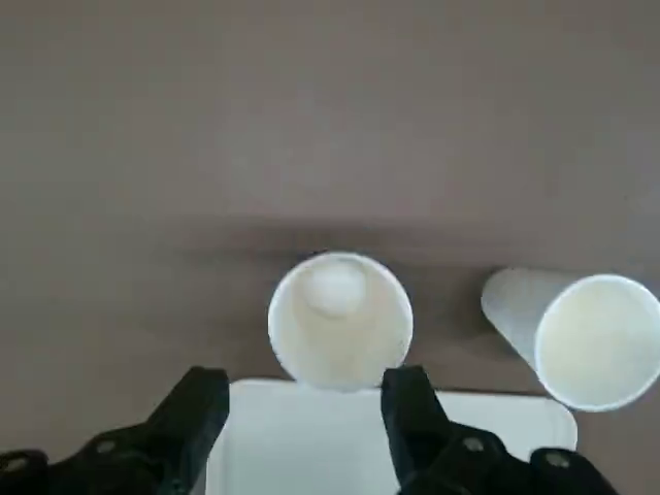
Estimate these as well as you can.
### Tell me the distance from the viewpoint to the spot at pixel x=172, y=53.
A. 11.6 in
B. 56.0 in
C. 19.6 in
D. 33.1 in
A. 11.6 in

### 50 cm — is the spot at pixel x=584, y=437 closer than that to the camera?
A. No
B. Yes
B. Yes

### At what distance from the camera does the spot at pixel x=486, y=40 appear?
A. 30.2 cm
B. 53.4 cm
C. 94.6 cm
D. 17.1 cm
A. 30.2 cm

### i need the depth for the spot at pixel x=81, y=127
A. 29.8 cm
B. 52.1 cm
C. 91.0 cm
A. 29.8 cm

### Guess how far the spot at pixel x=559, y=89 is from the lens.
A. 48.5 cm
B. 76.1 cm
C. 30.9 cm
C. 30.9 cm

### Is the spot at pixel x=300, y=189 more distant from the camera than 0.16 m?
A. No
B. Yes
B. Yes

